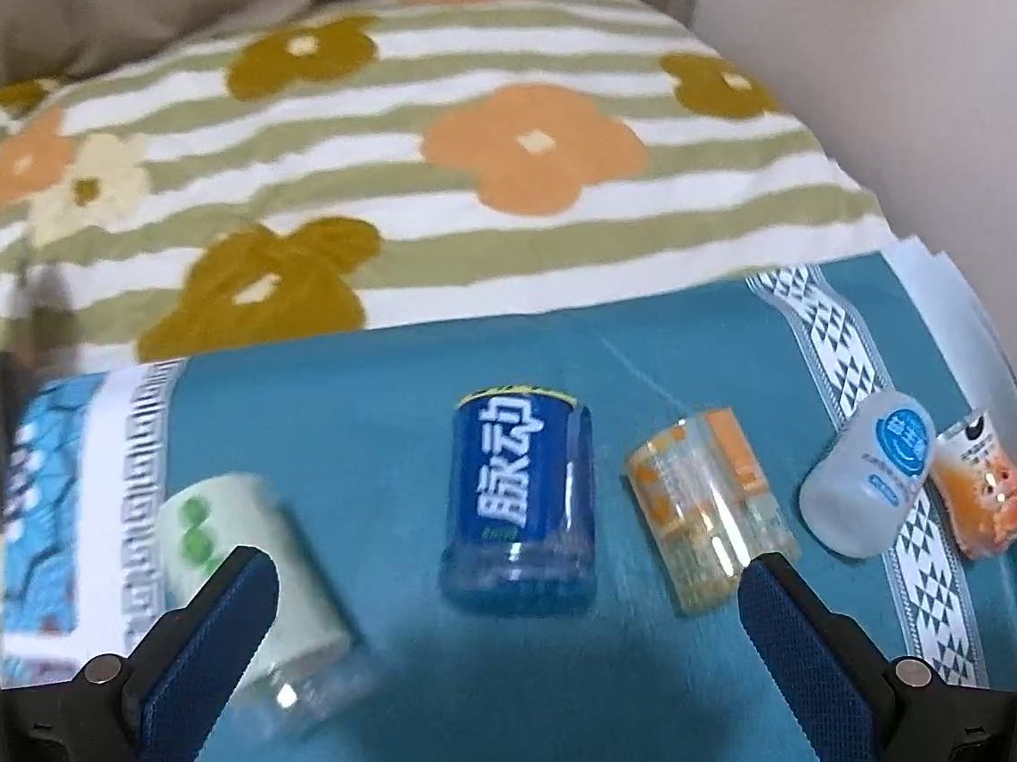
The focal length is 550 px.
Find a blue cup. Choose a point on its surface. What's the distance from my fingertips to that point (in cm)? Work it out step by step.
Where the fingertips would meet: at (510, 541), depth ≈ 13.1 cm
Blue cup: at (518, 509), depth ≈ 20.1 cm
Ahead = object depth - fingertip depth = 20.1 - 13.1 = 7.0 cm
Right of the fingertips ≈ 0.3 cm
Down from the fingertips ≈ 0.6 cm
Total distance = √(ahead² + right² + down²) = √(7.0² + 0.3² + 0.6²) = 7.0 cm
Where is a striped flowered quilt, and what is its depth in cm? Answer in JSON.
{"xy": [381, 146], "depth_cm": 64.8}
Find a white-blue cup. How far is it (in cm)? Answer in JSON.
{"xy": [867, 482], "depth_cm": 21.7}
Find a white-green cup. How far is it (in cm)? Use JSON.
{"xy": [300, 589], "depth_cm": 19.4}
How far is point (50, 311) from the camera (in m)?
0.514
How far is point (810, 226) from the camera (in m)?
0.579
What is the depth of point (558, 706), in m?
0.220
